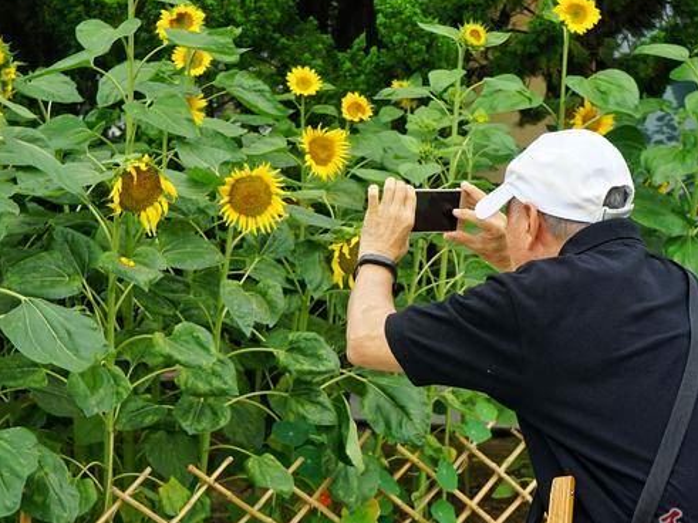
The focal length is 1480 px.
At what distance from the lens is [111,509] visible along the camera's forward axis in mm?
3664

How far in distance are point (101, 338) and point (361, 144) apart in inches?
57.7

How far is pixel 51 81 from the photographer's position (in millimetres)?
3779

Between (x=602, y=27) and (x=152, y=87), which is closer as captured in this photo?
(x=152, y=87)

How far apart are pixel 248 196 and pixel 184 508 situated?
0.82 meters

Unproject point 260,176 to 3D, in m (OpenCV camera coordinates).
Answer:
(-0.22, -0.21, 3.72)

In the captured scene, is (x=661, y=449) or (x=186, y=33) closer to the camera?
(x=661, y=449)

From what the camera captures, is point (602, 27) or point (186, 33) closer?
point (186, 33)

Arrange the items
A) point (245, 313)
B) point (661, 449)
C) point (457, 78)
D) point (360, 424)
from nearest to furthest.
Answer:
point (661, 449)
point (245, 313)
point (457, 78)
point (360, 424)

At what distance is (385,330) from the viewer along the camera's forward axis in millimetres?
2594

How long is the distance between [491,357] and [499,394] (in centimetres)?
7

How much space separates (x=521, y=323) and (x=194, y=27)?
1925mm

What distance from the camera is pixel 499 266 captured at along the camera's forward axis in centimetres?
316

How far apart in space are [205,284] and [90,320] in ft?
2.38

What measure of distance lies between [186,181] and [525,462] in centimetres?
221

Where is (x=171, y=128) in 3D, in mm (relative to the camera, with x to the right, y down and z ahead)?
(-434, -325, 3621)

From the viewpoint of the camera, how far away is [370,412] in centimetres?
386

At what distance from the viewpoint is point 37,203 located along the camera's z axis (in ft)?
13.8

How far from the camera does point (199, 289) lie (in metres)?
3.87

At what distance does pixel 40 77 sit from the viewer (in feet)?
12.4

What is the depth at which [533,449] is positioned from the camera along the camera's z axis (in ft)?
8.35

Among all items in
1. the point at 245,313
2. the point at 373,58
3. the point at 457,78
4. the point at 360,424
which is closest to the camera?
the point at 245,313

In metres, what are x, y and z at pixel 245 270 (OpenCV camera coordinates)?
(-0.27, 0.02, 3.88)
